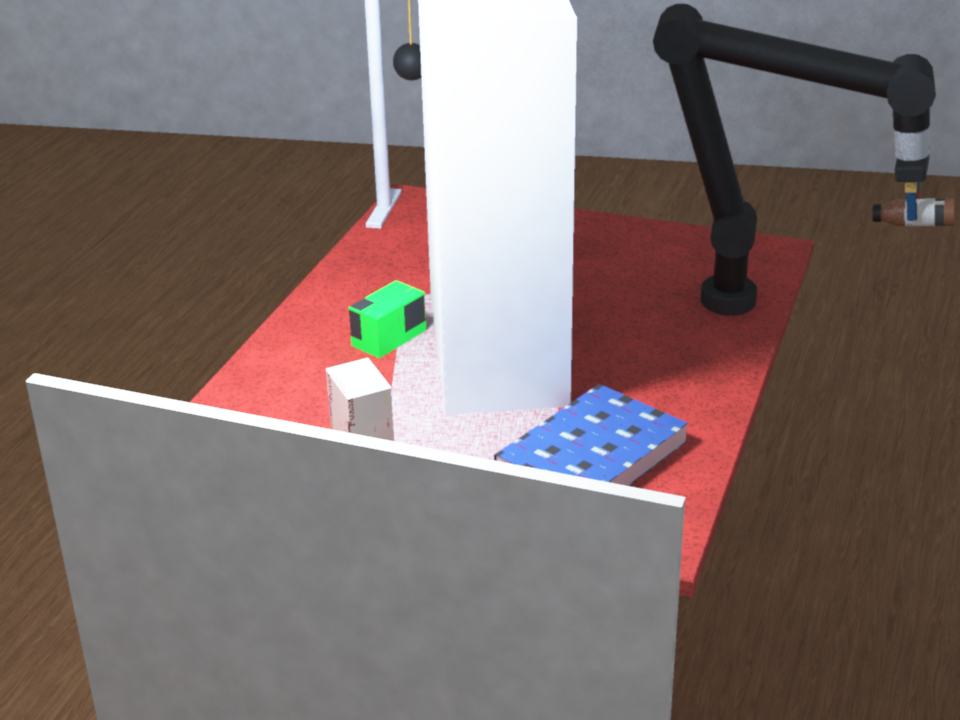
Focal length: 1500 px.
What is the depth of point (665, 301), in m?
2.647
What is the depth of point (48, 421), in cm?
200.4
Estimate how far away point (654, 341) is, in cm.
253.2
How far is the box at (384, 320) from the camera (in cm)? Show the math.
True span ≈ 14.2 cm
Opposite edges: (351, 339), (424, 299)
Span in pixels = √((424 − 351)² + (339 − 299)²) = 83 px
Depth = focal length × true span ÷ span in pixels = 1500 × 14.2 ÷ 83 = 256.6 cm
